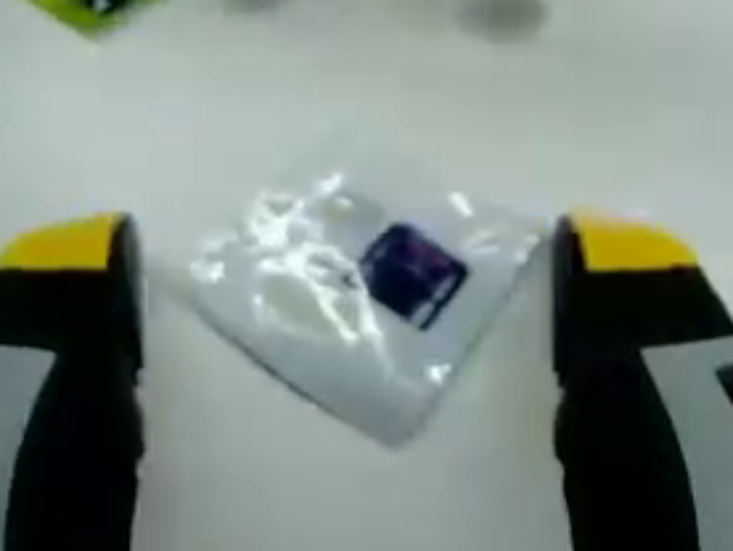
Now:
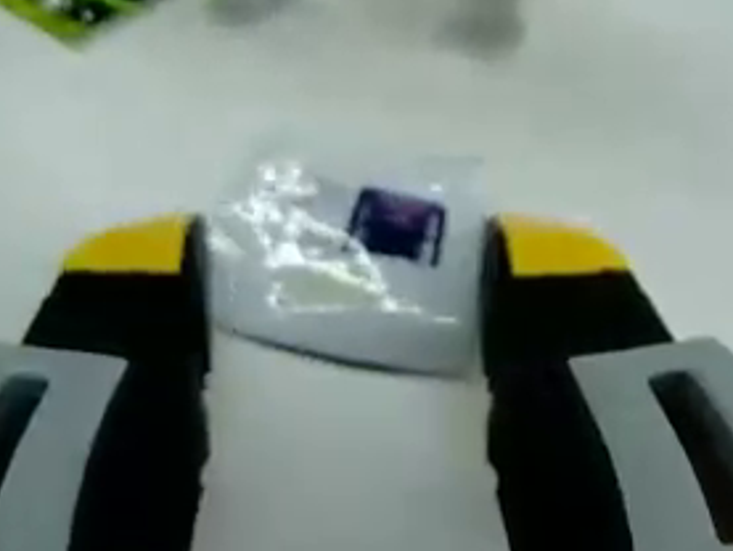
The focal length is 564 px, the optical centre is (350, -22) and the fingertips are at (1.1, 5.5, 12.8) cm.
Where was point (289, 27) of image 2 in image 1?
[308, 9]
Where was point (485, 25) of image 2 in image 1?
[506, 8]
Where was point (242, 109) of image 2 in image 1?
[262, 98]
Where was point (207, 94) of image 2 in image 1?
[227, 83]
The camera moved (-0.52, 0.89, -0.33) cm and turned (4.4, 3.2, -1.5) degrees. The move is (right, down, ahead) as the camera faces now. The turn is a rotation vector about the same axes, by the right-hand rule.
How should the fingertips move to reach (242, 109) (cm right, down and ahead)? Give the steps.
In image 1: (262, 98)
Lens distortion: small
Without the rotation = (262, 98) rotated by (-4.4, -3.2, 1.5) degrees = (224, 143)
Parallax in y = 143 - 109 = 34 px
Pixels from centre = 143 - (-22) = 165 px
Depth = (focal length × move down - pixels from centre × move ahead) / parallax = (564 × 0.89 - 165 × (-0.33)) / 34 = (501.96 - (-54.45)) / 34 = 556.41 / 34 = 16.4 cm
Right of the camera ≈ -3.3 cm
Down from the camera ≈ 4.0 cm
From the fingertips = (right, down, depth) - fingertips = (-3.3, 4.0, 16.4) - (1.1, 5.5, 12.8) = (-4.4, -1.5, 3.6) cm
Between the fingers? no
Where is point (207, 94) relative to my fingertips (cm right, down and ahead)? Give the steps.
In image 1: (227, 83)
Lens distortion: small
Without the rotation = (227, 83) rotated by (-4.4, -3.2, 1.5) degrees = (188, 127)
Parallax in y = 127 - 94 = 33 px
Pixels from centre = 127 - (-22) = 149 px
Depth = (focal length × move down - pixels from centre × move ahead) / parallax = (564 × 0.89 - 149 × (-0.33)) / 33 = (501.96 - (-49.17)) / 33 = 551.13 / 33 = 16.7 cm
Right of the camera ≈ -4.4 cm
Down from the camera ≈ 3.6 cm
From the fingertips = (right, down, depth) - fingertips = (-4.4, 3.6, 16.7) - (1.1, 5.5, 12.8) = (-5.5, -1.9, 3.9) cm
Between the fingers? no
